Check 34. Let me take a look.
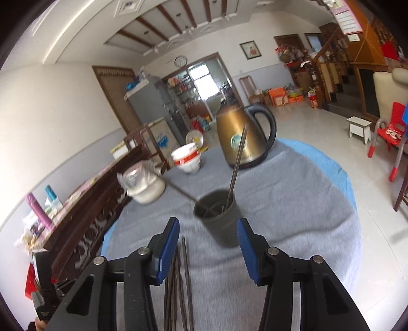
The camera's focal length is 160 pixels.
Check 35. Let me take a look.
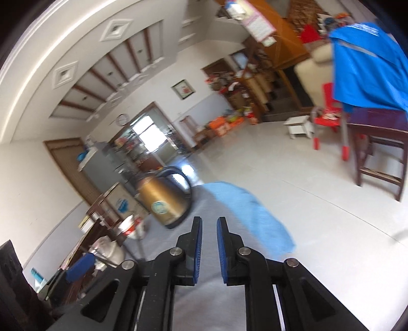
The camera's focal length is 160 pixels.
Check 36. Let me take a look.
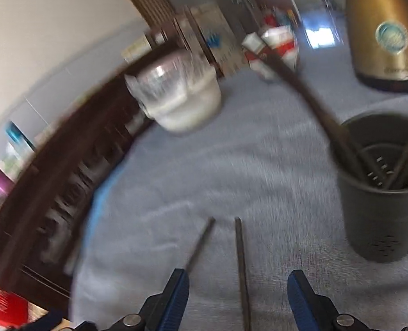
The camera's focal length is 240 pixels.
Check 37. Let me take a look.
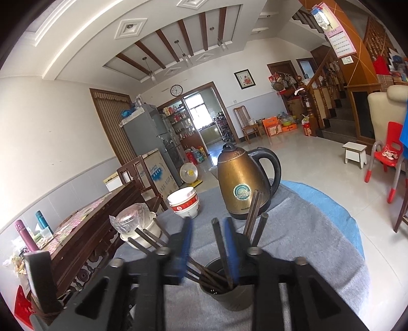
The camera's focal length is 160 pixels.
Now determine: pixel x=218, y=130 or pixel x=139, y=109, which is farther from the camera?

Pixel x=218, y=130

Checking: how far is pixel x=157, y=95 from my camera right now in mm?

4104 mm

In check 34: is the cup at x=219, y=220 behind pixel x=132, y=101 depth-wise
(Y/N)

N

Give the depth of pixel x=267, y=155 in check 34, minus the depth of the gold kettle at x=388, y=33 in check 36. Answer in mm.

291 mm

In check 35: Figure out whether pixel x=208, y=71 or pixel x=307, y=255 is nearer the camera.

Pixel x=307, y=255

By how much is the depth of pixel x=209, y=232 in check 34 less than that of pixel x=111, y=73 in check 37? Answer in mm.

1845 mm

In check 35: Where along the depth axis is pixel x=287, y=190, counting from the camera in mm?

1186 mm

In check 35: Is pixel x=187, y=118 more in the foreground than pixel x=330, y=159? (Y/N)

N

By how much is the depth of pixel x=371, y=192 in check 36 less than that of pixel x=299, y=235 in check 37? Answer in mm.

216 mm

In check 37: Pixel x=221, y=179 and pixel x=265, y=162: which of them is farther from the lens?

Pixel x=265, y=162

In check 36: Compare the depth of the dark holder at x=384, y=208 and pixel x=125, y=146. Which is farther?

Pixel x=125, y=146

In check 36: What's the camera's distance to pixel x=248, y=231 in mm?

259 mm

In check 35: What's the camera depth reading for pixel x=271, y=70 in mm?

2566 mm

